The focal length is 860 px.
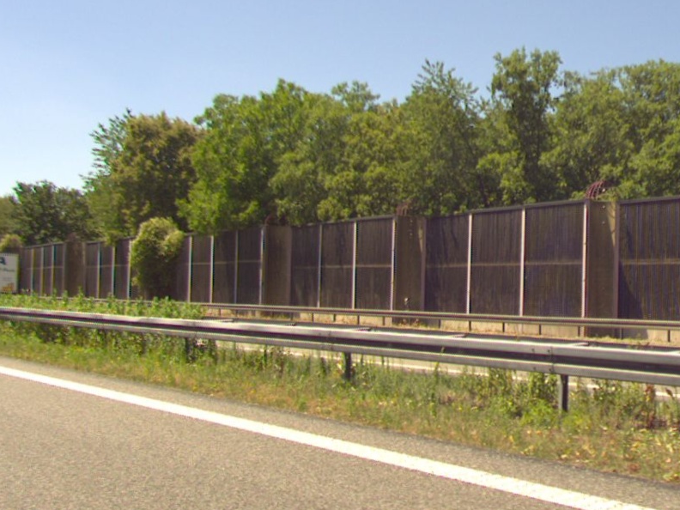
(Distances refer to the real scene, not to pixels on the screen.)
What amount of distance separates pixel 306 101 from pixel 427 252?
16.5 metres

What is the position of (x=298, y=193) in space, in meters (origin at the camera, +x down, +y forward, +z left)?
(-3.38, 50.03, 2.19)

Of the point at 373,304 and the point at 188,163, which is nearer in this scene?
the point at 373,304

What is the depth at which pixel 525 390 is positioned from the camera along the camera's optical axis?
1116 cm

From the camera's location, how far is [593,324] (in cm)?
3014

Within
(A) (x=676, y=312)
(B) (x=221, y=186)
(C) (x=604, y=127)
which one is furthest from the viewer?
(B) (x=221, y=186)

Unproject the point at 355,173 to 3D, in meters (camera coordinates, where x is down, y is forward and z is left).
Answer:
(-4.52, 49.54, -1.00)

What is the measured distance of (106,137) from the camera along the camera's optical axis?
2913 inches

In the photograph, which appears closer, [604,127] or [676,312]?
[676,312]

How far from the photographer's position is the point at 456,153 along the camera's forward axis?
42.5 metres

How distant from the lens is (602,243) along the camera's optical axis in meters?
33.6

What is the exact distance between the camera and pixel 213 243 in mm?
59290

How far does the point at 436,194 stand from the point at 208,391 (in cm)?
3168

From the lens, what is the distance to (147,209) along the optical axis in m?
67.9

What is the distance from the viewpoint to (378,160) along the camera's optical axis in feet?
165

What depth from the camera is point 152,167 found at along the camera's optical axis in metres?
70.1

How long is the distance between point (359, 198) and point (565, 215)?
20551 mm

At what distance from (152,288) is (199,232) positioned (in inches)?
444

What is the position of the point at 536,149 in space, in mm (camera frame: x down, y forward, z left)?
(-4913, 40091, -9303)

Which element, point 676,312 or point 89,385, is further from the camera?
point 676,312

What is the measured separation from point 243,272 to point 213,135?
10.9 metres

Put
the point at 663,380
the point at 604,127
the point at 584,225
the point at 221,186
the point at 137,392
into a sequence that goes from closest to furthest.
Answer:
the point at 663,380 < the point at 137,392 < the point at 584,225 < the point at 604,127 < the point at 221,186

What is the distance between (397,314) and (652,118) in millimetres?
15601
